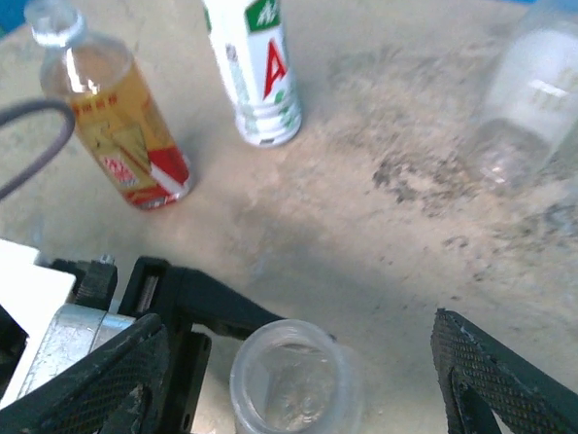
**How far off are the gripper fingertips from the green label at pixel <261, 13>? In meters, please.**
0.245 meters

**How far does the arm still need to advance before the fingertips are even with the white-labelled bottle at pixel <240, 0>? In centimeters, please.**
22.4 centimeters

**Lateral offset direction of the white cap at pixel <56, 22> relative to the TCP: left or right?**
left

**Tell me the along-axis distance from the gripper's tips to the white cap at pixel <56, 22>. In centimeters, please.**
18.3 centimeters

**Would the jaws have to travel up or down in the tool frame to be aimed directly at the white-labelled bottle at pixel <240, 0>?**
up

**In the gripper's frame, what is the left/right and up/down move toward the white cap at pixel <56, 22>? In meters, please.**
left: 0.148 meters and up: 0.064 meters

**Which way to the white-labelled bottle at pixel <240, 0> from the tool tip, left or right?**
left

